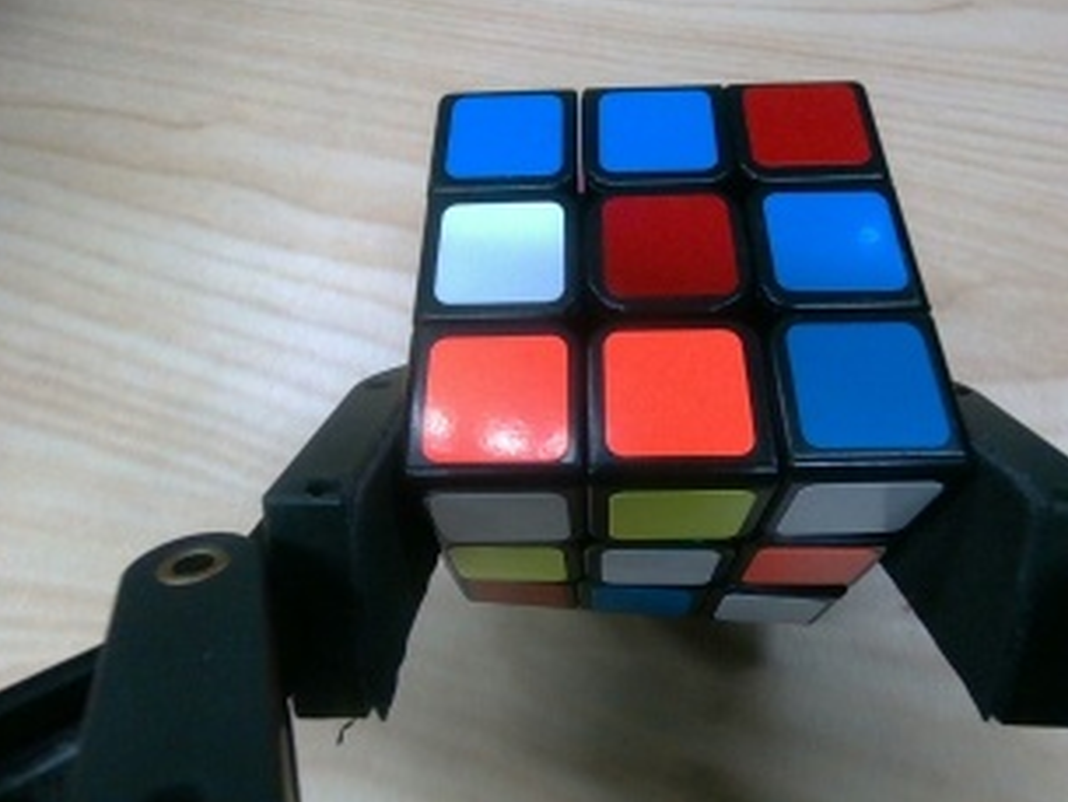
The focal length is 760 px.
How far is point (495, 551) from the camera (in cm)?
8.2
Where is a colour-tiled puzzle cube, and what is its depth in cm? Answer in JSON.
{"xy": [688, 429], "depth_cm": 6.8}
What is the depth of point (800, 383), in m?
0.069
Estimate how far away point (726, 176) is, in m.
0.080
